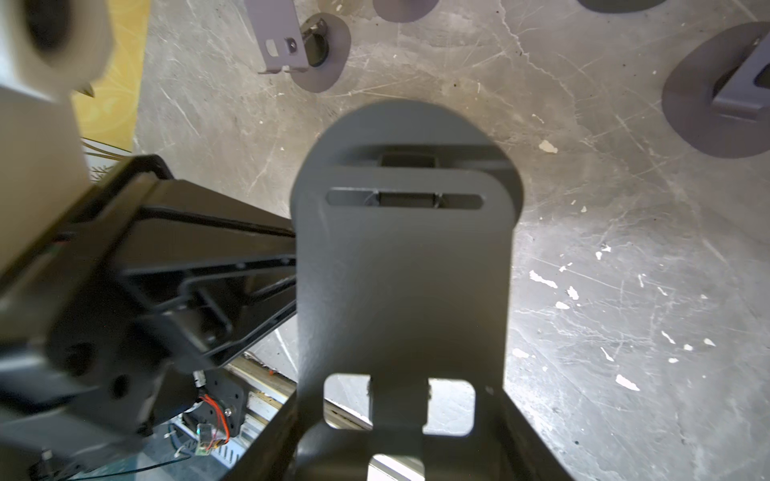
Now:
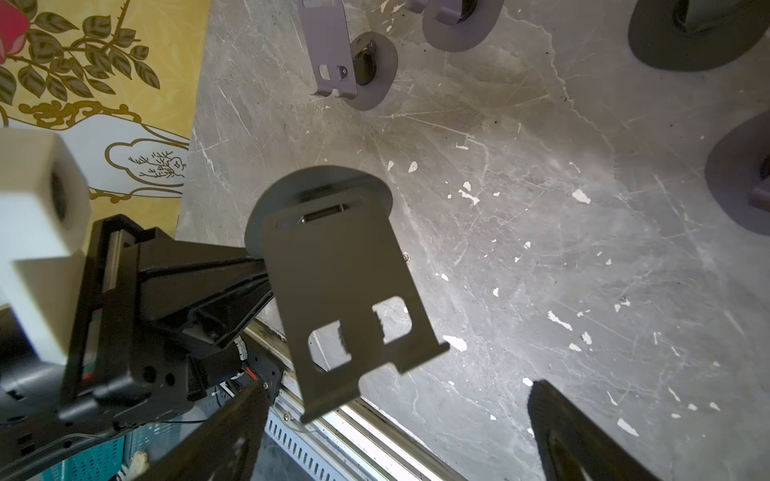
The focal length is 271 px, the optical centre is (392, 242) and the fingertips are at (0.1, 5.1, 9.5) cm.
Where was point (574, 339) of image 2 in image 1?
[560, 296]
